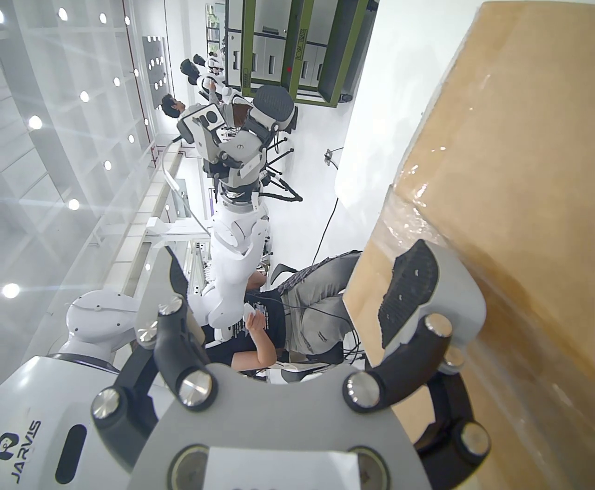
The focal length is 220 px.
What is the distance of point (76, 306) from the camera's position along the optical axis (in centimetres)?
41.9

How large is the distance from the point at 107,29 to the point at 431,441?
7.225 metres

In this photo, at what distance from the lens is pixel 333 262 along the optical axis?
941mm

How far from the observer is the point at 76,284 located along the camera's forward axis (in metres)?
3.777

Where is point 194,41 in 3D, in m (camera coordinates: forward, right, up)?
(4.583, -2.212, 4.269)

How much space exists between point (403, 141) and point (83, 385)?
62.8 centimetres

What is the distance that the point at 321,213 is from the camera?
2.197m

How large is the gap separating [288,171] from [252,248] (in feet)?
9.619

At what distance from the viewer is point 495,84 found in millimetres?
78

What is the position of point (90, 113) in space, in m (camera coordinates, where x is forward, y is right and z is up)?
(4.038, -4.025, 2.397)

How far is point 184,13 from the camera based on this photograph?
429.4cm

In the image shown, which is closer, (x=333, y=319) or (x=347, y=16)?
(x=333, y=319)

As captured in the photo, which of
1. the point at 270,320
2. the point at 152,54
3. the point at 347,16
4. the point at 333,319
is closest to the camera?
the point at 333,319

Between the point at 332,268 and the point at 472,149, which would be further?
the point at 332,268

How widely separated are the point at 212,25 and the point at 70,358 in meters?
6.122

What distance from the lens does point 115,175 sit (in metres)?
4.771

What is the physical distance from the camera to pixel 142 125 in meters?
5.495

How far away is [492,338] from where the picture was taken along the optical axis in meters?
0.085

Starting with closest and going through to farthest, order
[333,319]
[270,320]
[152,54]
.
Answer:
1. [333,319]
2. [270,320]
3. [152,54]

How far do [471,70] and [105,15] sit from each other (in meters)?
7.253

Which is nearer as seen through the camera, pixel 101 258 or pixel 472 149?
pixel 472 149

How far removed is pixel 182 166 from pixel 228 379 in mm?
6312

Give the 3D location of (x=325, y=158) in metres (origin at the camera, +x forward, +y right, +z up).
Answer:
(2.069, 0.289, 0.713)
